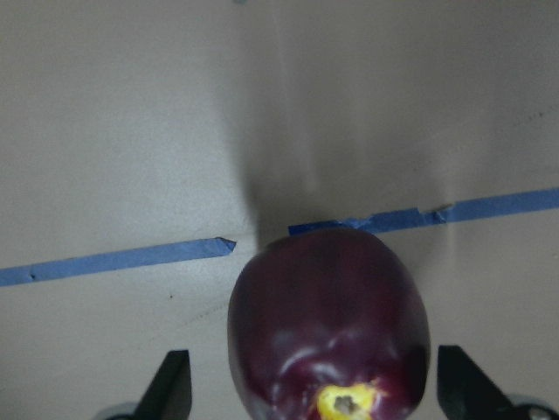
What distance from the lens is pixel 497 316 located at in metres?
0.201

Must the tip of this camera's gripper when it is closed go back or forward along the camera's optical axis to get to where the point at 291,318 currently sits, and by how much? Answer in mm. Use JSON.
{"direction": "back", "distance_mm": 35}

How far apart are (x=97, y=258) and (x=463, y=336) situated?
0.614 ft

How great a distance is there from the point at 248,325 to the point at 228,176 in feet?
0.232

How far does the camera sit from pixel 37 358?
0.744ft

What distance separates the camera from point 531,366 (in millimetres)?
212

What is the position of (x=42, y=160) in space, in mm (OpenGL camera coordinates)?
(-107, 22, -181)

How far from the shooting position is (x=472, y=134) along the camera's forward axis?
16.7 centimetres

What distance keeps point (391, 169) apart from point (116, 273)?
0.141 m

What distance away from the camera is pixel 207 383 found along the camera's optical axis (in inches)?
8.95

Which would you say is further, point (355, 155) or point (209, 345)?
point (209, 345)

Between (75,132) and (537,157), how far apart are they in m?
0.197

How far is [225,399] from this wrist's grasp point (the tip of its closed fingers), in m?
0.097

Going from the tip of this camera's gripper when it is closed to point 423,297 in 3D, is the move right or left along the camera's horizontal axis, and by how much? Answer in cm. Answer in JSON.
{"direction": "right", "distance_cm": 5.8}

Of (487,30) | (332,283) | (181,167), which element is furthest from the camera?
(181,167)

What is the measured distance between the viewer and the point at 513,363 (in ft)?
0.694

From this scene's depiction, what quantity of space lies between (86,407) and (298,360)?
0.185 meters

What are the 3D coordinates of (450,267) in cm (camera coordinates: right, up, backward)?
(7.9, -2.7, -19.1)

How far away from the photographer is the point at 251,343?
130mm

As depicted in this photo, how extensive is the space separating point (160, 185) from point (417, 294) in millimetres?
117

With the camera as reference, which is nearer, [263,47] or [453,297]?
[263,47]

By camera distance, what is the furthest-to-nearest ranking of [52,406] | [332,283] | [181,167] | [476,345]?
[52,406] > [476,345] > [181,167] > [332,283]

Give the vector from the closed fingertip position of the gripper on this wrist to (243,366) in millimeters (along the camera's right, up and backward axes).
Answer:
(-24, 8, 30)

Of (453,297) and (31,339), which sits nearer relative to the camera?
(453,297)

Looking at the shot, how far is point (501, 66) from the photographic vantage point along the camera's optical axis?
0.156 meters

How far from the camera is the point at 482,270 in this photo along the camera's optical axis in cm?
19.1

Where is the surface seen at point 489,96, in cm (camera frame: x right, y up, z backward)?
(8.3, 4.5, -16.1)
